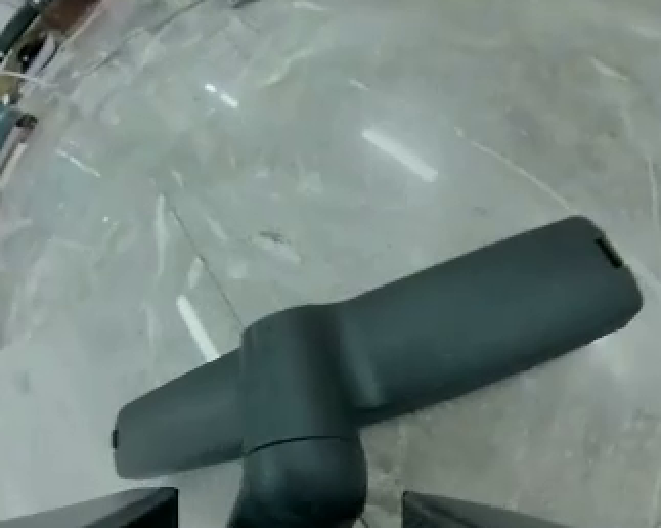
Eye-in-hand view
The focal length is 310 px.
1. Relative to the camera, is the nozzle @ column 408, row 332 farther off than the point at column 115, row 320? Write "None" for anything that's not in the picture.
No
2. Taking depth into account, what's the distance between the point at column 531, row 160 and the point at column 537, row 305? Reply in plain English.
distance from the point at column 531, row 160 to the point at column 537, row 305 is roughly 90 millimetres
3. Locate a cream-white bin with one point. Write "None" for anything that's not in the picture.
None
